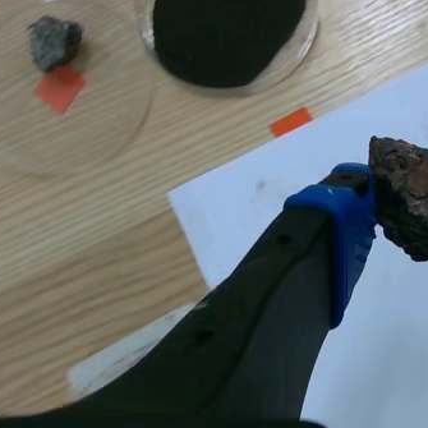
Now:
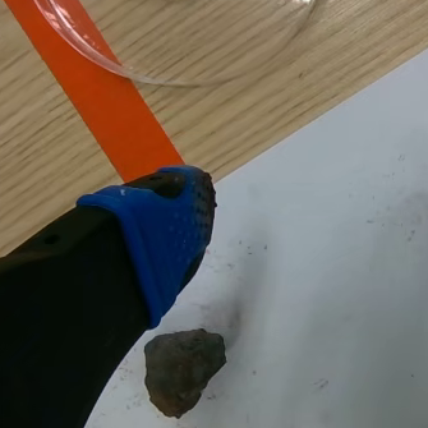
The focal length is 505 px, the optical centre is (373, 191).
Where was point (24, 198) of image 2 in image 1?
[383, 23]
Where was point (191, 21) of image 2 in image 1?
out of view
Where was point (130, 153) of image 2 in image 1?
out of view
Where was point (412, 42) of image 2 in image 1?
out of view
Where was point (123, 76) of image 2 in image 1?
out of view
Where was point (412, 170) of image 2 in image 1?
out of view
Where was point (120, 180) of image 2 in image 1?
out of view
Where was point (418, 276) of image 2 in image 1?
out of view
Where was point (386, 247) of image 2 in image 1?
out of view
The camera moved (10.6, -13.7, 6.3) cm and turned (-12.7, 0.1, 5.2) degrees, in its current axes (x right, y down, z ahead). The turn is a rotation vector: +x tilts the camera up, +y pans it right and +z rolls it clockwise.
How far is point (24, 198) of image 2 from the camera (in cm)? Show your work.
In image 1: (383, 23)
Lens distortion: too large to triangulate
Estimated depth: about 15.9 cm
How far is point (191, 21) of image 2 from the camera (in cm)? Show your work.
In image 1: out of view, so can't triangulate
Estimated depth: about 15.4 cm
